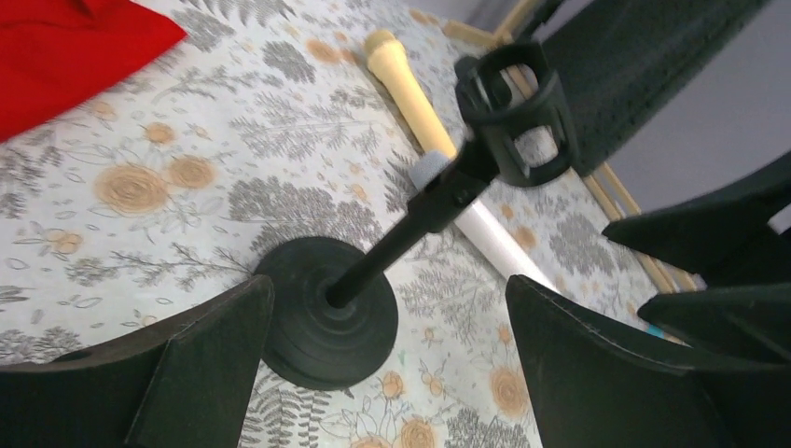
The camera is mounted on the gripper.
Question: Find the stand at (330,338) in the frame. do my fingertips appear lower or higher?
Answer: In the frame, the fingertips appear higher than the stand at (330,338).

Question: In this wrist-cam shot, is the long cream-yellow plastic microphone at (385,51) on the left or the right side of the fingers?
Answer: Pretty sure it's left.

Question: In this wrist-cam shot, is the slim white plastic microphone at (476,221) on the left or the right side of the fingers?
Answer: Pretty sure it's right.

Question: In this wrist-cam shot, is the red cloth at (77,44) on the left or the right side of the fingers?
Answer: Pretty sure it's left.

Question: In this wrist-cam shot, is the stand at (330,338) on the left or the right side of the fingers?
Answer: Pretty sure it's left.

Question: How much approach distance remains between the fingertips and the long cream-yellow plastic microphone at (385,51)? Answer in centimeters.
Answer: Approx. 37.6 cm.

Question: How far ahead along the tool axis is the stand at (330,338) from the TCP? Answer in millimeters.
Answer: About 30 mm along the axis.

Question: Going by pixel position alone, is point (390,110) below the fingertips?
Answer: No.

